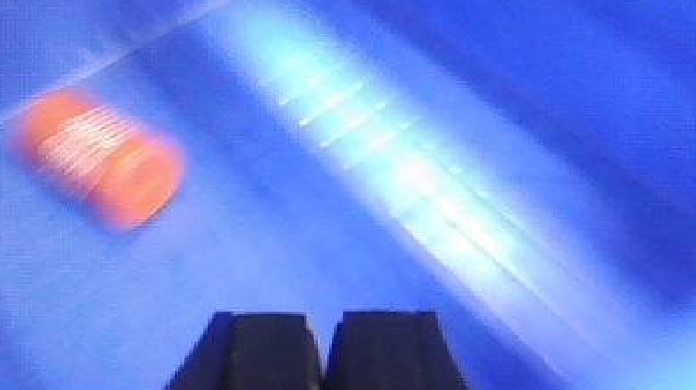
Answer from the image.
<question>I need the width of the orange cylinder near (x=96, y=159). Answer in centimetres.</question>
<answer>Just about 5.1 centimetres.</answer>
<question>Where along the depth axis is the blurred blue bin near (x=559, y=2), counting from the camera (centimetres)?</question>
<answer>It's about 42.5 centimetres away.</answer>
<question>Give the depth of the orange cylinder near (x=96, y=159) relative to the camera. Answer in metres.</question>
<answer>It's 0.469 metres away.</answer>
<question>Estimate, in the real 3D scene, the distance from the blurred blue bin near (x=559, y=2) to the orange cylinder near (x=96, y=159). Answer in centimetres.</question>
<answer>Close to 25.1 centimetres.</answer>
